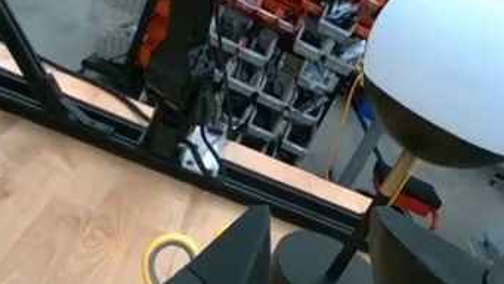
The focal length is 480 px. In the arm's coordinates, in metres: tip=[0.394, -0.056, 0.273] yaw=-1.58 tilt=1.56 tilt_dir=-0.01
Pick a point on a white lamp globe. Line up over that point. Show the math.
White lamp globe: at (473, 56)
Spot straight below the gripper: below the picture
Gap right in the picture ≈ 0.152 m
Gap up in the picture ≈ 0.302 m
Picture right, in the arm's axes = (cos(yaw), sin(yaw)) = (cos(-1.58), sin(-1.58)) = (-0.009, -1.000)
Picture up, in the arm's axes = (-sin(yaw), cos(yaw)) = (1.000, -0.009)
Move = gap right × picture right + gap up × picture up = 0.152 × (-0.009, -1.000) + 0.302 × (1.000, -0.009) = (0.301, -0.155) m
Goal = tip + move = (0.394, -0.056) + (0.301, -0.155) = (0.695, -0.211) m
Length of the move = √(0.301² + (-0.155)²) = 0.339 m
Lined up before the move (within 0.02 m)? 0.339 ≥ 0.02, so no
